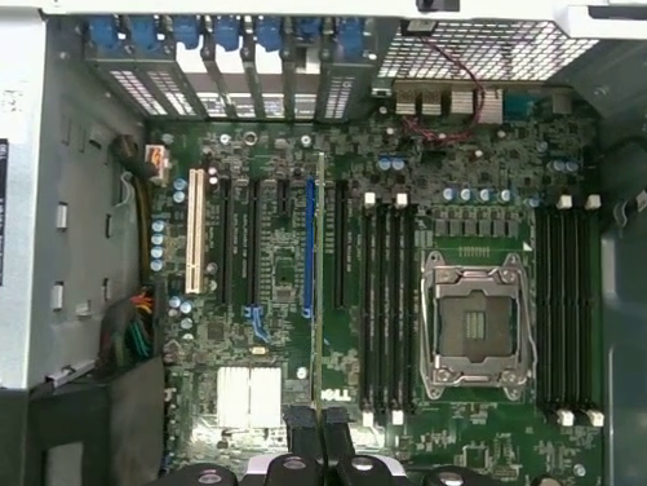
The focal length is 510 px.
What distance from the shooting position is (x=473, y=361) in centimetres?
36.3

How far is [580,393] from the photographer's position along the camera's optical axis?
14.42 inches

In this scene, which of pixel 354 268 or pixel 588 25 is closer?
pixel 588 25

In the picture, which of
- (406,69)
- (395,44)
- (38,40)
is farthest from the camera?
(406,69)

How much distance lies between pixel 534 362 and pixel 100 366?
28.4 cm

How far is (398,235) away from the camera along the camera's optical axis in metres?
0.365

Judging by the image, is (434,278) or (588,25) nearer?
(588,25)

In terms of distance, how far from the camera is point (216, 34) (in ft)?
0.802

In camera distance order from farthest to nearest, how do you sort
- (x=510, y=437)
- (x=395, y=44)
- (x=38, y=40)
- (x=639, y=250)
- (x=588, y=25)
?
(x=510, y=437) > (x=639, y=250) > (x=395, y=44) > (x=588, y=25) > (x=38, y=40)

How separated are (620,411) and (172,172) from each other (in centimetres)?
34.9

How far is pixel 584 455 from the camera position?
0.368m

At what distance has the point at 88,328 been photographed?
0.890 feet

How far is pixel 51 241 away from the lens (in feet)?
0.749

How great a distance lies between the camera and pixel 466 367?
1.181ft

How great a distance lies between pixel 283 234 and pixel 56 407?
0.616 feet

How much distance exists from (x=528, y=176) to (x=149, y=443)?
312 millimetres

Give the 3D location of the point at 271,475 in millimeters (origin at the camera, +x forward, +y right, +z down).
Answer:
(96, -10, 44)

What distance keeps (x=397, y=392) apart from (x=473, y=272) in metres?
0.100

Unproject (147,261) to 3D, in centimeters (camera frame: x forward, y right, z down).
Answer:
(35.5, -12.5, 1.3)

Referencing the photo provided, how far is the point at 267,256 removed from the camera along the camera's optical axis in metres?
0.361

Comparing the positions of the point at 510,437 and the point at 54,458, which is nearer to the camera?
the point at 54,458

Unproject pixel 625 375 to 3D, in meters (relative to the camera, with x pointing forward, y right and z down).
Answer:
(0.349, 0.200, 0.088)

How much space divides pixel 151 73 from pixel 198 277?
0.449ft
